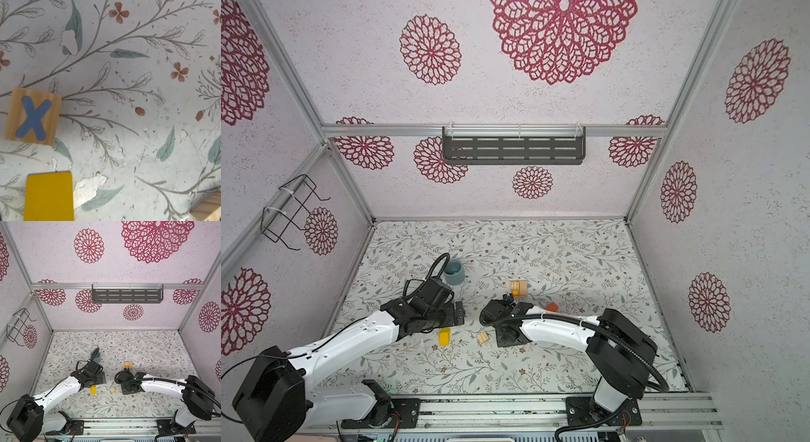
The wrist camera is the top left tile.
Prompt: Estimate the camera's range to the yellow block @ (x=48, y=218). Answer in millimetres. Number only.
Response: 154

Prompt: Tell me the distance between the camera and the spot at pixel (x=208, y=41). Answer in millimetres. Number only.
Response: 185

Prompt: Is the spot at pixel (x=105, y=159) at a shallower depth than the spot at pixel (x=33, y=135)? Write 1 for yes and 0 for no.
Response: 0

